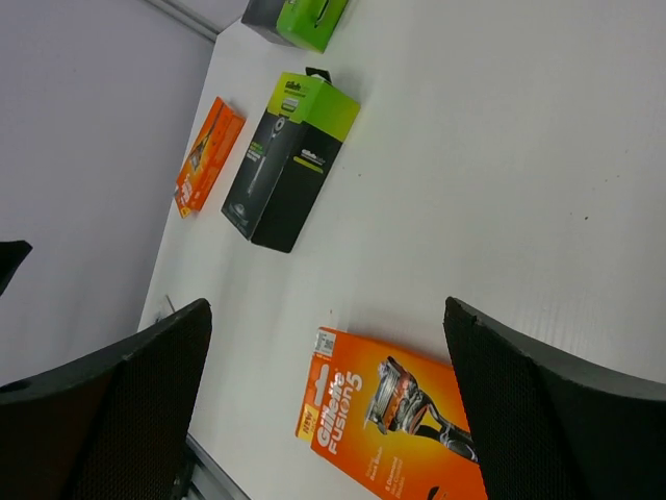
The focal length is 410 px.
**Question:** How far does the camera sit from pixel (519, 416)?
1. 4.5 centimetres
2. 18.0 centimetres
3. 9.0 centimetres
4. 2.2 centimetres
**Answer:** 3

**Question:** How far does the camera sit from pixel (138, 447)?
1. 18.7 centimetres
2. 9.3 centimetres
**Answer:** 2

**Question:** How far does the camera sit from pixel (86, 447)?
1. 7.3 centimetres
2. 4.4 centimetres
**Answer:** 1

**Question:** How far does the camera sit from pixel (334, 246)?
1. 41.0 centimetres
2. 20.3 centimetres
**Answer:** 1

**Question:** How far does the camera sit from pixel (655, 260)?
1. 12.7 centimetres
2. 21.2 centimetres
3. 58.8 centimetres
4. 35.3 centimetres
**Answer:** 2

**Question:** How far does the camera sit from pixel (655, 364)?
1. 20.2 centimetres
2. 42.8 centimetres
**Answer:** 1

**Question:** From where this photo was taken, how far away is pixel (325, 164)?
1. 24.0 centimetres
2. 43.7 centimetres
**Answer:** 2

